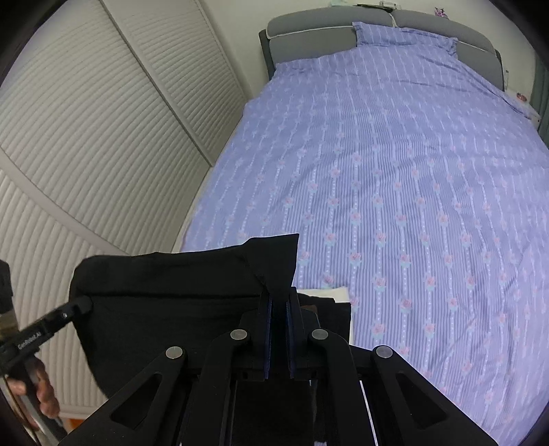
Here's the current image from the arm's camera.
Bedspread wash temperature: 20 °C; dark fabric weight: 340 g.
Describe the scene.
A bedroom is seen from above, with a large bed under a patterned, light purple-blue cover and a grey headboard at the far end. To the left are pale, ribbed panels, and dark fabric is held up beside the bed. Black gripper parts fill the bottom of the view, and a hand holds a black device at the left edge.

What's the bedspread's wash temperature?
20 °C

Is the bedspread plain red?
No, it's light purple-blue with a striped floral pattern.

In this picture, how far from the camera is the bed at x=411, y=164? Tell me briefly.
In camera coordinates, the bed at x=411, y=164 has a depth of 0.41 meters.

